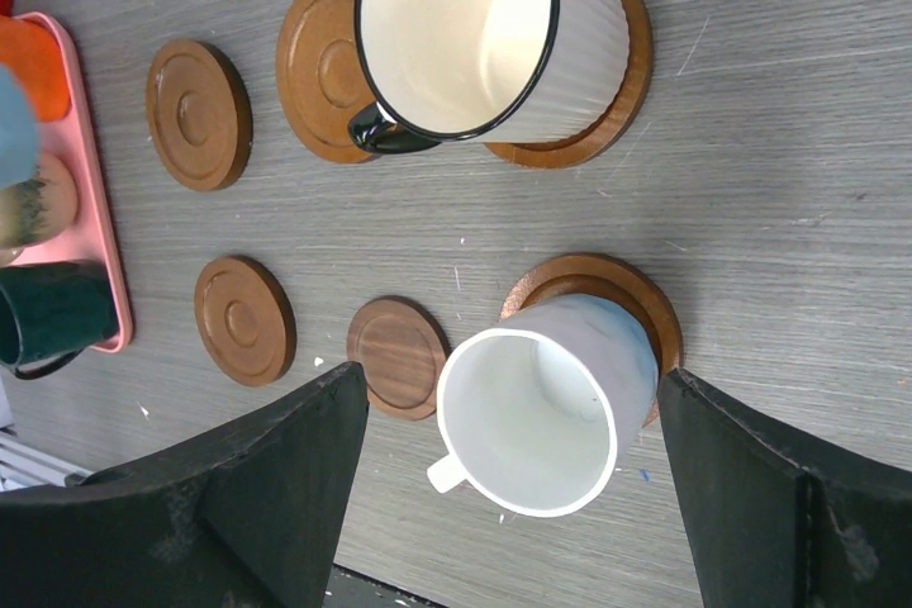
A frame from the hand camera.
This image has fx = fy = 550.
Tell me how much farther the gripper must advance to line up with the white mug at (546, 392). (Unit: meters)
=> 0.093 meters along the approach axis.
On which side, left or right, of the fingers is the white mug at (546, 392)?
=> From what I can see, right.
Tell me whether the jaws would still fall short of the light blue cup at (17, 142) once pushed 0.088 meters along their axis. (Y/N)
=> Y
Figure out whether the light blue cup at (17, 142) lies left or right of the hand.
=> Left, judging by the image.
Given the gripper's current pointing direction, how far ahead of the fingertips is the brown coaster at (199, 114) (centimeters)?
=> 29.6 centimeters more.
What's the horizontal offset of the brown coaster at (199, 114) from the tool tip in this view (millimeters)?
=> 240 millimeters left or so.
